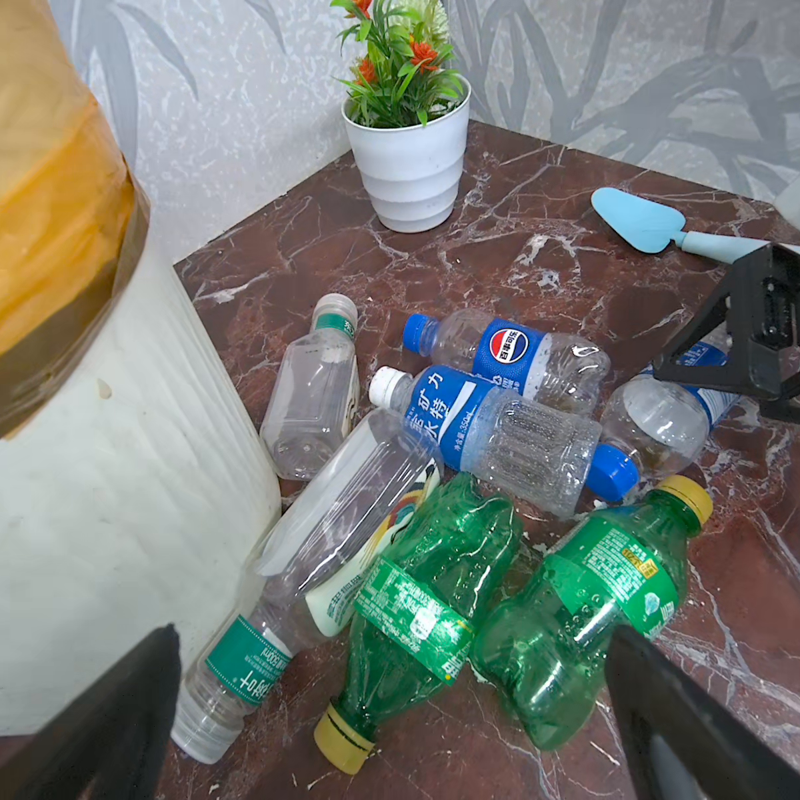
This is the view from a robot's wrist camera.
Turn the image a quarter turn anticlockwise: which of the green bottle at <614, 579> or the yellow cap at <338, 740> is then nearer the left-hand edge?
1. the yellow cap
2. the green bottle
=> 2. the green bottle
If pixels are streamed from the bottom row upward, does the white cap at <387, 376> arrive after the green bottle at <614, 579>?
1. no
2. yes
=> 2. yes
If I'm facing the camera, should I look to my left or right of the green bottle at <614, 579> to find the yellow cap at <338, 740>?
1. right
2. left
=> 1. right
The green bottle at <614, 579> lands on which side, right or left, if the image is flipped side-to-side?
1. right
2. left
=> 2. left
